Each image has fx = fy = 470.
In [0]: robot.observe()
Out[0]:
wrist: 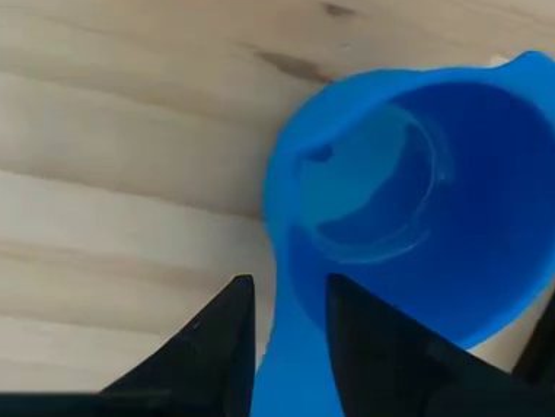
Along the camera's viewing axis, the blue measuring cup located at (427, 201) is 17.3 cm out.
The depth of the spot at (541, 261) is 13.6 cm.
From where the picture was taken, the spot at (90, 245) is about 15.3 cm away.
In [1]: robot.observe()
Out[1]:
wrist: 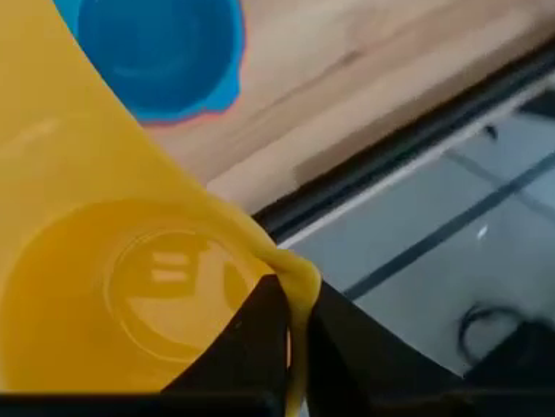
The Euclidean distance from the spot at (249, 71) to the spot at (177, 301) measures 18.5 cm.
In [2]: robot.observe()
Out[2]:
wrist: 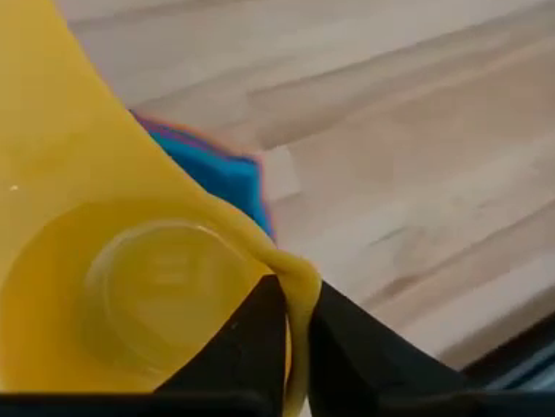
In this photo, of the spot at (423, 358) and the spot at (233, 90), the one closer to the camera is the spot at (423, 358).
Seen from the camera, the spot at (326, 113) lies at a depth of 22.0 cm.
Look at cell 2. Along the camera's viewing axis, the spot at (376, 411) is 6.1 cm out.
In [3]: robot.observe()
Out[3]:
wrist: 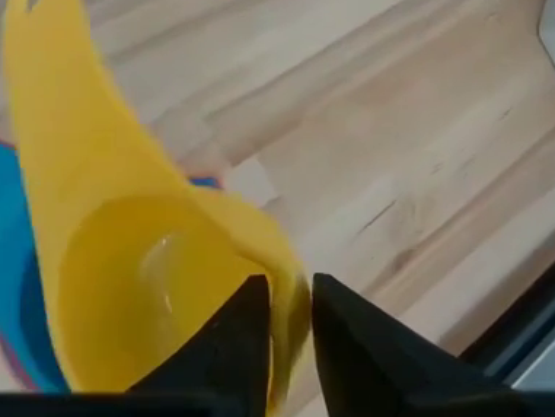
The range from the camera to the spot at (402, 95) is 25.8 cm.
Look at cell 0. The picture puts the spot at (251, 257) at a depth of 16.9 cm.
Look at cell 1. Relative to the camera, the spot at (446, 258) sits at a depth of 188.8 cm.
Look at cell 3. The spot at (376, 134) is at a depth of 25.1 cm.
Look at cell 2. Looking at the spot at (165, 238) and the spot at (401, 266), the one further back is the spot at (401, 266).
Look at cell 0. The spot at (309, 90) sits 15.3 cm from the camera.
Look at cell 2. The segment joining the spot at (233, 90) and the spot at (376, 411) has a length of 16.1 cm.
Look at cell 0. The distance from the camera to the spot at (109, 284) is 16.0 cm.
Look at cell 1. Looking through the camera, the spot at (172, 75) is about 23.4 cm away.
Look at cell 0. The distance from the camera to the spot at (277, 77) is 14.9 cm.
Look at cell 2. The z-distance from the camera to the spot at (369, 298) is 24.3 cm.
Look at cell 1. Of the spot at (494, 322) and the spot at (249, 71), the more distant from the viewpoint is the spot at (494, 322).
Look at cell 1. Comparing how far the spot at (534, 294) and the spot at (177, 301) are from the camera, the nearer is the spot at (177, 301).
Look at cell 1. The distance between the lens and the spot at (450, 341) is 215.8 cm.
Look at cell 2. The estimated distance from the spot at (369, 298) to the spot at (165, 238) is 13.9 cm.
